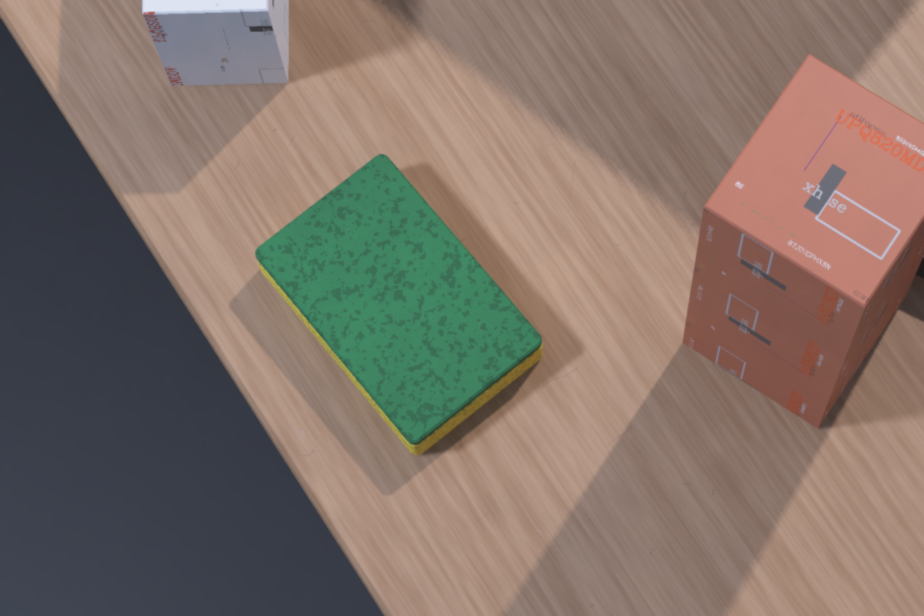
1. What's the length of the vector from the box @ x=809, y=242 to the sponge @ x=399, y=303 (cm)? Tell me briefly.
roughly 23.3 cm
2. What's the range from the camera to the spot at x=321, y=314 (cm)? Tell me briefly.
About 114.2 cm from the camera.
3. Depth check: is the sponge @ x=399, y=303 in front of the box @ x=809, y=242 from the camera's point of view? Answer yes or no.
No
4. Depth to the spot at x=273, y=263, please. (Unit: cm) Tell me briefly.
It's 114.9 cm away.
5. What's the difference between how far the spot at x=51, y=212 is and how far the spot at x=870, y=225 is from the camera (cm)? Tell me briefly.
It's 112.6 cm deeper.
